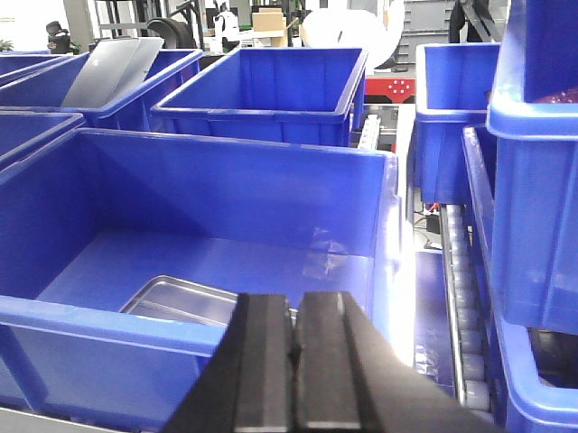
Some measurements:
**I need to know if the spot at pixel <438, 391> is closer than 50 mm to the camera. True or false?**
false

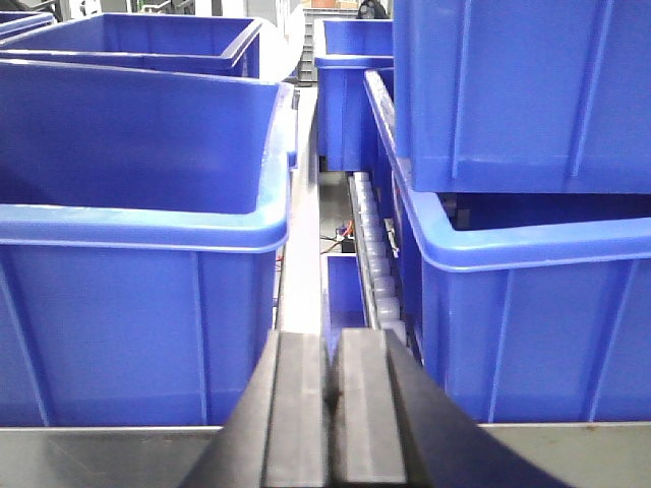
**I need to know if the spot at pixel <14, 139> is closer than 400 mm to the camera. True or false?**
false

